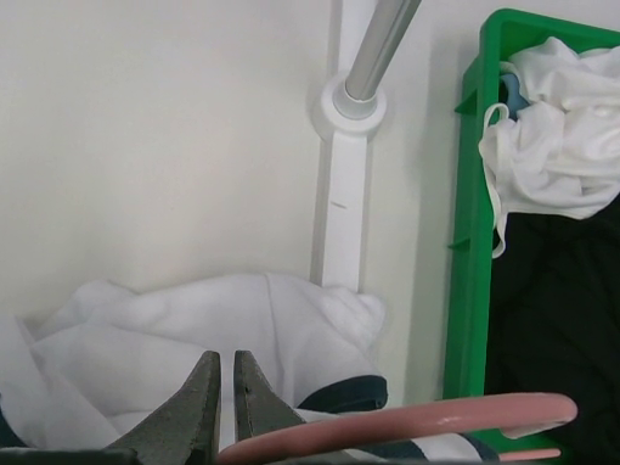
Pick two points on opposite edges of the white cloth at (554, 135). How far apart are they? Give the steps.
Physical size ≈ 13.0 cm
Edges: (554, 38), (554, 213)
Size in the image = 213 - 38 = 175 px
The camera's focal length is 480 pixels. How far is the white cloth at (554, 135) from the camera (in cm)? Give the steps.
Distance from the camera = focal length · physical size / size in the image = 480 · 13.0 / 175 = 35.7 cm
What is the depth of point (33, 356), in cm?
30.2
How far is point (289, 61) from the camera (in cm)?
41.4
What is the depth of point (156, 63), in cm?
40.2
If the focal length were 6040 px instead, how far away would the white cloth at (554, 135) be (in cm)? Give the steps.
Distance from the camera = focal length · physical size / size in the image = 6040 · 13.0 / 175 = 448.7 cm
